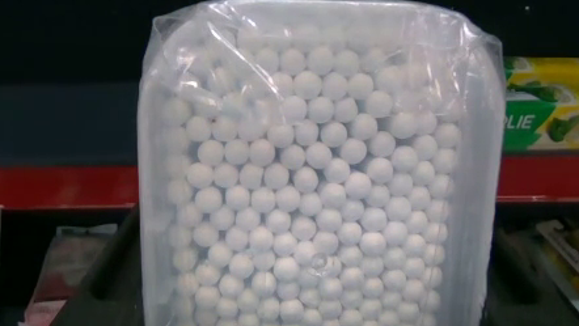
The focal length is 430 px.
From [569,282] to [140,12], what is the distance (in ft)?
2.620

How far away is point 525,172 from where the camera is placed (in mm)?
377

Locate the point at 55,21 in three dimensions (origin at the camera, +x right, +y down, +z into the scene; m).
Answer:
(-0.330, -0.199, 0.597)

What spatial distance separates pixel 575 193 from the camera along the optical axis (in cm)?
38.5

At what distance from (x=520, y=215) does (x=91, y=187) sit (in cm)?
77.8

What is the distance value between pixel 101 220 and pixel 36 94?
0.419 metres

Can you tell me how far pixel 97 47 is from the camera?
24.32 inches

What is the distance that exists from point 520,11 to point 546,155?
12.98 inches

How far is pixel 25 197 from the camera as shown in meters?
0.362

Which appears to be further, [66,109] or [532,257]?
[532,257]

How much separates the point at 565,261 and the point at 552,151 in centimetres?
49.9

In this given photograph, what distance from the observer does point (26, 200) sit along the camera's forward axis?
363 mm

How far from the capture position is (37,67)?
0.624 meters

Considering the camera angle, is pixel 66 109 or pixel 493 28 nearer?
pixel 66 109

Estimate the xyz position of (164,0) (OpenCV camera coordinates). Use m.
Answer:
(-0.173, -0.221, 0.592)

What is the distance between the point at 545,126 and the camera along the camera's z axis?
1.212 ft

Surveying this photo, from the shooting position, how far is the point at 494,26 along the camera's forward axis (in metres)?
0.629

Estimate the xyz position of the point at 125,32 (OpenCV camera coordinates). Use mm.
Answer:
(-235, -186, 610)

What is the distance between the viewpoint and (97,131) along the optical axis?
0.401 meters
